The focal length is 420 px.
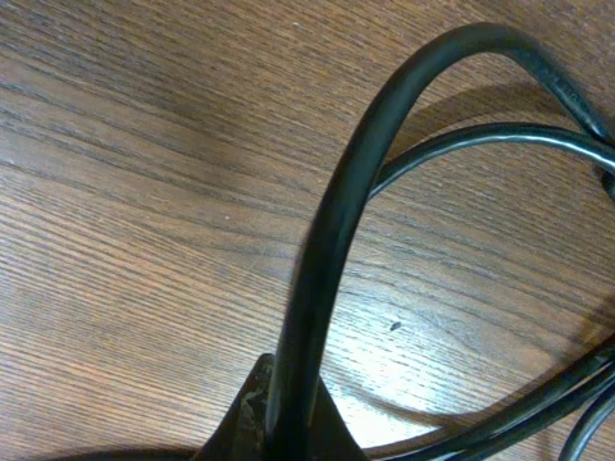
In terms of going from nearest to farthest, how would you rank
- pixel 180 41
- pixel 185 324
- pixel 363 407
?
1. pixel 180 41
2. pixel 185 324
3. pixel 363 407

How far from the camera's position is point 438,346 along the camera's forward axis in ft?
0.50

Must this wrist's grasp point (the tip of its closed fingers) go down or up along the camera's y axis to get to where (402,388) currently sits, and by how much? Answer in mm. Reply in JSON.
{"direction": "down", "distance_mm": 26}

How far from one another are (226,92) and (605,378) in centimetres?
17.4

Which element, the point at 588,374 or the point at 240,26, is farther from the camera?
the point at 588,374

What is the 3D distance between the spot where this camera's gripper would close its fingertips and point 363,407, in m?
0.08

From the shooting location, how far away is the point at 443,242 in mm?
139

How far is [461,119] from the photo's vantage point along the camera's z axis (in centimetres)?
12.6

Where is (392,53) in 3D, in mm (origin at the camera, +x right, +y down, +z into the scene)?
(24, -50, 117)

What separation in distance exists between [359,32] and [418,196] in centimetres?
5.2

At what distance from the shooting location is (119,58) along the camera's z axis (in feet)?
0.36

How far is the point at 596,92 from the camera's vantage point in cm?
12.8

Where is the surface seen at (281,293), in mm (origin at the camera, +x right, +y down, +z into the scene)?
(-9, 21, 138)

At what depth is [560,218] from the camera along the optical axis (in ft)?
0.46

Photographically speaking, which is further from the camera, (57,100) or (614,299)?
(614,299)

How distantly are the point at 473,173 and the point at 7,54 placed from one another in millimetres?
137

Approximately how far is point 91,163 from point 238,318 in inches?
2.61

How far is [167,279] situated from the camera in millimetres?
132

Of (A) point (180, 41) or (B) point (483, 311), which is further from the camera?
(B) point (483, 311)

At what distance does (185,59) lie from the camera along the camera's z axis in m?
0.11

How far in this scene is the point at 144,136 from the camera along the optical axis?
11.7cm

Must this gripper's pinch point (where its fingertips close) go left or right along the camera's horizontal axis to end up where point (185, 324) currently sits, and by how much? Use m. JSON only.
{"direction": "left", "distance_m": 0.037}

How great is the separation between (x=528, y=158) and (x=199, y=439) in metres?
0.15

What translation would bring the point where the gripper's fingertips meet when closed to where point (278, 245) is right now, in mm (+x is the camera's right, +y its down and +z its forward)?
(-5, -29, 37)

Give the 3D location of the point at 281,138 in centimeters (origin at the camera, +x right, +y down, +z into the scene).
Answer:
(-0.8, -2.7, 12.1)

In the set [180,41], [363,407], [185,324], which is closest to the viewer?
[180,41]
